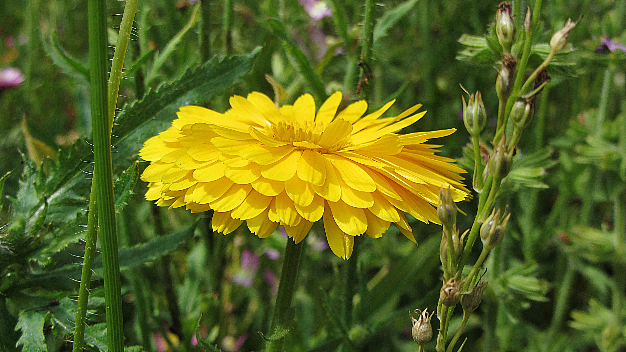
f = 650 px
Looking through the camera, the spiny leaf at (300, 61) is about 6.4 inches away.
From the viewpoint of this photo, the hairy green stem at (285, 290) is 5.1 inches away.
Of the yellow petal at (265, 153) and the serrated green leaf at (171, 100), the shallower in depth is the yellow petal.
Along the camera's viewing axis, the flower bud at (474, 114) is 4.3 inches out.
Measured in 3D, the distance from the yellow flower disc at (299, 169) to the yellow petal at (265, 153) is 0.3 inches.
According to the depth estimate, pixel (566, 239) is 9.1 inches from the camera.
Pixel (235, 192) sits 4.8 inches from the camera.
